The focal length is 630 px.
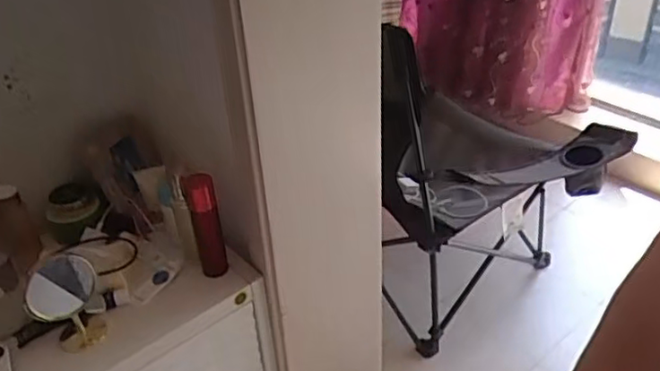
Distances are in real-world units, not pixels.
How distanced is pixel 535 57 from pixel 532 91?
4.73 inches

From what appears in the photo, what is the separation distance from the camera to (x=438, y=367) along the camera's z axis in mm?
1515

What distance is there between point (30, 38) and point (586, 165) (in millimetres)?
1156

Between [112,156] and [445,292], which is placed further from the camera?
[445,292]

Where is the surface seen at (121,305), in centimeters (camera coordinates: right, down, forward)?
(-33.7, 19.3, 101.1)

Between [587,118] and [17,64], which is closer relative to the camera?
[17,64]

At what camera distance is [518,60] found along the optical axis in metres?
2.19

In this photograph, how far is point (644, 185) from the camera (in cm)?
206.0

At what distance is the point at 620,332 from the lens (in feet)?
1.17

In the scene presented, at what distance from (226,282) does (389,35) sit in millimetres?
492

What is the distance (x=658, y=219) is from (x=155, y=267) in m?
1.70

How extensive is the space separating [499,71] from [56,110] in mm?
1557

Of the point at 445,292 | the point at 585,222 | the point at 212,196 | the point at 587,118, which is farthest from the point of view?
the point at 587,118

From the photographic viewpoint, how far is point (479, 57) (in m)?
2.30

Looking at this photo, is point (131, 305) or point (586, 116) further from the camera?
point (586, 116)

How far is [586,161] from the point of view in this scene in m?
1.43

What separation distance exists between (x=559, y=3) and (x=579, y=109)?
1.330 ft

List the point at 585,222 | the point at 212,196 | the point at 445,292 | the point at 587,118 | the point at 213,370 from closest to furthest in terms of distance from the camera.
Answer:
the point at 212,196 → the point at 213,370 → the point at 445,292 → the point at 585,222 → the point at 587,118

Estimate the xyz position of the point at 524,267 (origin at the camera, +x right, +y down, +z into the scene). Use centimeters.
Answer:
(52.8, 22.3, 170.1)

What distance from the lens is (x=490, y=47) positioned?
2286mm

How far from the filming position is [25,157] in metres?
1.12

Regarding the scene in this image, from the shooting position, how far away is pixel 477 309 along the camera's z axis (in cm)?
159.3

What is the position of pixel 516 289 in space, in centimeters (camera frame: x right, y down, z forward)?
(49.6, 27.9, 166.9)
